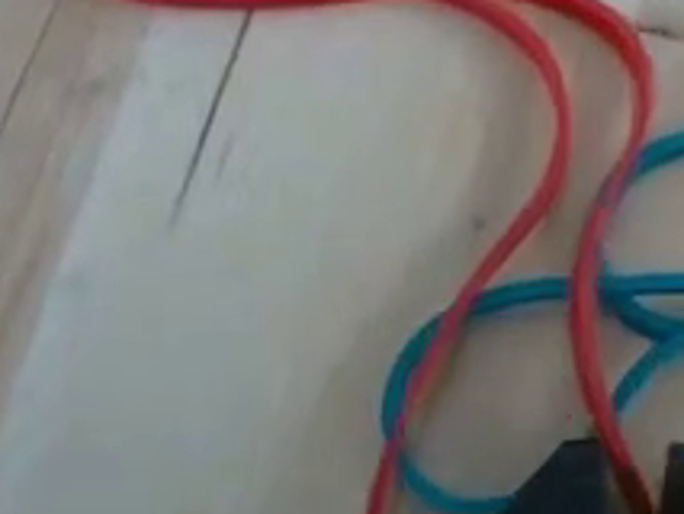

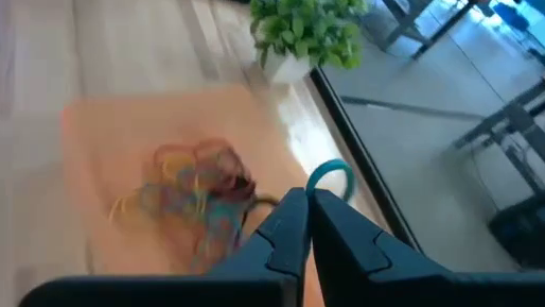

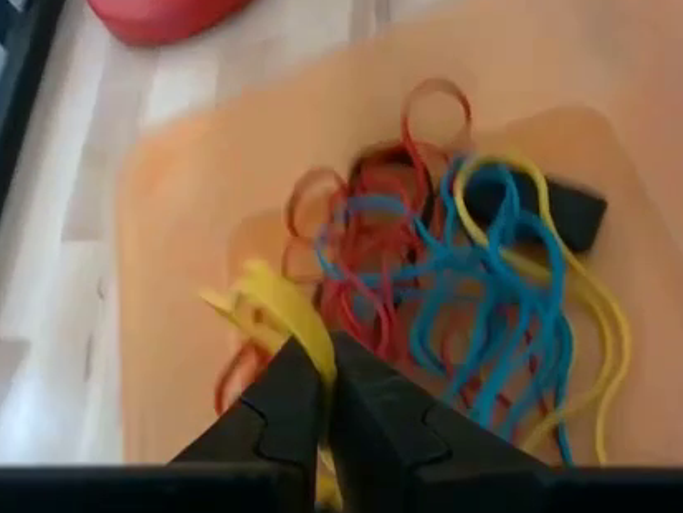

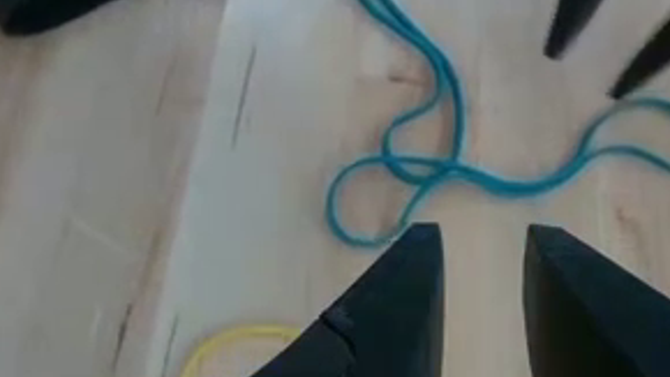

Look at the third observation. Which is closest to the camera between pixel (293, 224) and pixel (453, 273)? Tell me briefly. The nearer one is pixel (453, 273).
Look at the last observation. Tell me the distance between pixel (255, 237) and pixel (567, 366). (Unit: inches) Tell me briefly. 5.8 inches or so.
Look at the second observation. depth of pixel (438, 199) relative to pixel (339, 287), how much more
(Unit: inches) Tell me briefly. About 86.0 inches.
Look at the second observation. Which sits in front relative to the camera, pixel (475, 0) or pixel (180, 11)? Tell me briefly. I'd say pixel (180, 11).
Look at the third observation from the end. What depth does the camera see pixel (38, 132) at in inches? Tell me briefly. 11.9 inches or so.
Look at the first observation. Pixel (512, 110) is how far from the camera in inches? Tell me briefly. About 4.6 inches.
